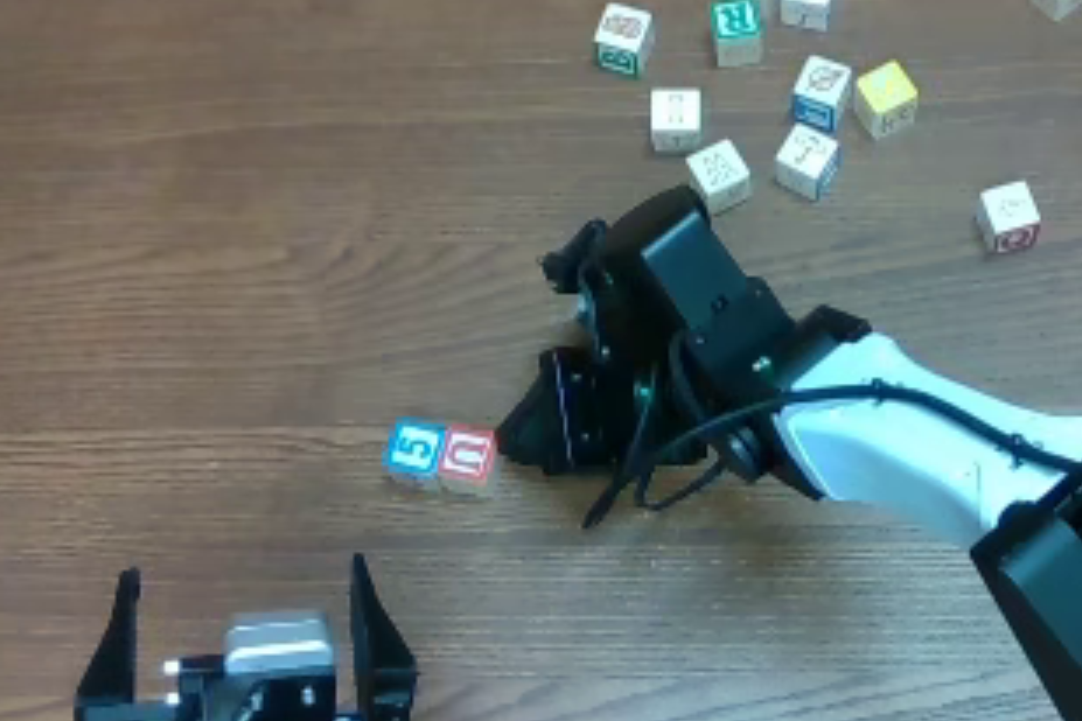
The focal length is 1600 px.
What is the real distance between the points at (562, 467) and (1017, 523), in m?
0.34
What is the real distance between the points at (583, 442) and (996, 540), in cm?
34.1
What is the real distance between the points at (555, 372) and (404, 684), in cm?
18.9
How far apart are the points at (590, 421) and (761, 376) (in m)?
0.15
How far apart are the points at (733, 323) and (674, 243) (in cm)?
4.9
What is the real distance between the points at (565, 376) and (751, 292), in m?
0.13
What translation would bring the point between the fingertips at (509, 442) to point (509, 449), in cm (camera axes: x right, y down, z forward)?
0.1, 0.4, -0.8
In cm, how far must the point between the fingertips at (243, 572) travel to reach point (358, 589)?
5.6
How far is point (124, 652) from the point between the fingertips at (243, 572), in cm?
7.4
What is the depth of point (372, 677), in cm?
71.6
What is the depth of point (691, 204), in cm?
75.0
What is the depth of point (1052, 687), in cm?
57.5
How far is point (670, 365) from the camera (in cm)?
81.4
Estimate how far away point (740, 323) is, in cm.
76.7
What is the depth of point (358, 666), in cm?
76.4
